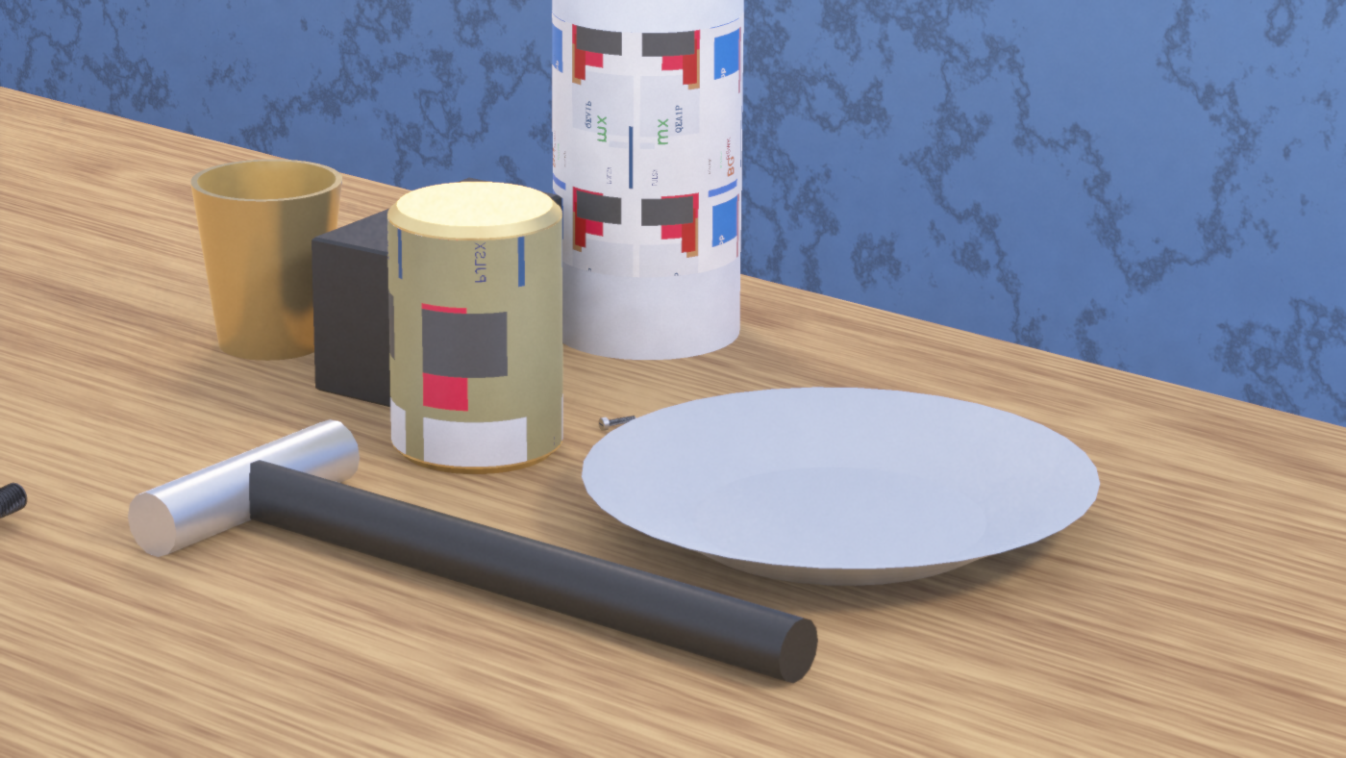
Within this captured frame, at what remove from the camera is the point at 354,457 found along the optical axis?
64.42 inches

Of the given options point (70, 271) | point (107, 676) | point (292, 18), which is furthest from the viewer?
point (292, 18)

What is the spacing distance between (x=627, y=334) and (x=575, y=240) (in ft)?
0.161

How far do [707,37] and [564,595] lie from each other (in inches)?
14.23

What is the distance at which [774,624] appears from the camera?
1442mm

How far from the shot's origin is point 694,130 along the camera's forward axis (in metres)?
1.772

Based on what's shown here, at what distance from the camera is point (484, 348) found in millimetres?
1636

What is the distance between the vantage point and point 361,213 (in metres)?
2.022

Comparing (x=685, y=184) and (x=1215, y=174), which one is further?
(x=1215, y=174)

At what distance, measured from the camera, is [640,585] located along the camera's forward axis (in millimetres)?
1478

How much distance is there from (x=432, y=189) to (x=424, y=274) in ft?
0.184

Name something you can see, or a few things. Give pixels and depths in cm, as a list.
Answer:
- cup (263, 251): 177.3 cm
- plate (840, 482): 164.0 cm

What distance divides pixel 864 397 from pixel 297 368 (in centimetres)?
27.4

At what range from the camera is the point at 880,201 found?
2074mm

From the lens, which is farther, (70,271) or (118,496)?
(70,271)

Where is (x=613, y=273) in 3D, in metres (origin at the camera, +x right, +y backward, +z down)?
(-0.027, -1.791, -0.048)

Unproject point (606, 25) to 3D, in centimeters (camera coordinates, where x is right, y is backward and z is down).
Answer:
(-3.0, -175.4, -15.9)

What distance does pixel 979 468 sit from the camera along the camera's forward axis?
5.382ft
